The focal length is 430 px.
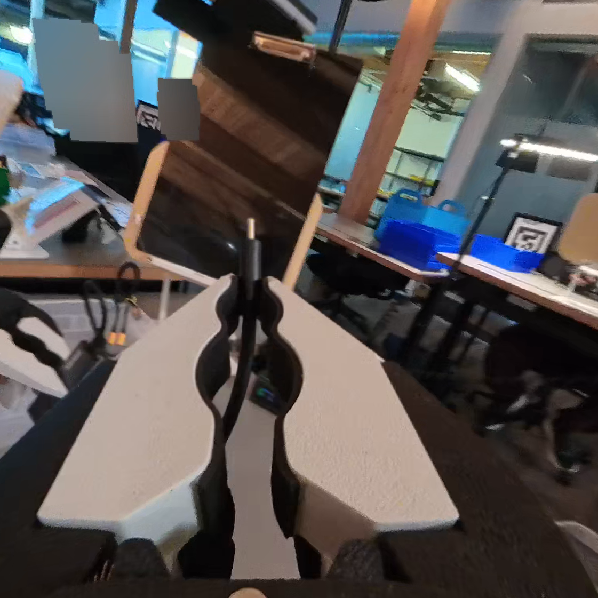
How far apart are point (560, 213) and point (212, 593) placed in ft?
13.634

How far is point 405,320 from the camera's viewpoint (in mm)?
3782

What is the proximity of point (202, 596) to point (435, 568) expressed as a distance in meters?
0.031

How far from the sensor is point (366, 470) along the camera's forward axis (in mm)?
72

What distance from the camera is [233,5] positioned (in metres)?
0.789

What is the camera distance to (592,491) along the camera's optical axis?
227.5 centimetres

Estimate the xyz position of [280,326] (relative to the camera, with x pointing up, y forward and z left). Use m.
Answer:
(-0.007, 0.109, 0.005)

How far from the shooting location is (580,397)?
274.3cm

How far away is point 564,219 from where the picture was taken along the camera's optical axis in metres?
3.623

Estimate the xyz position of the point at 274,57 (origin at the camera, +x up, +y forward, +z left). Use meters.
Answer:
(0.421, 0.777, 0.049)

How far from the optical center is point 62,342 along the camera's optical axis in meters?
0.364

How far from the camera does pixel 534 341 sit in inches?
79.72

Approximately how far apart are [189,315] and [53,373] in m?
0.284
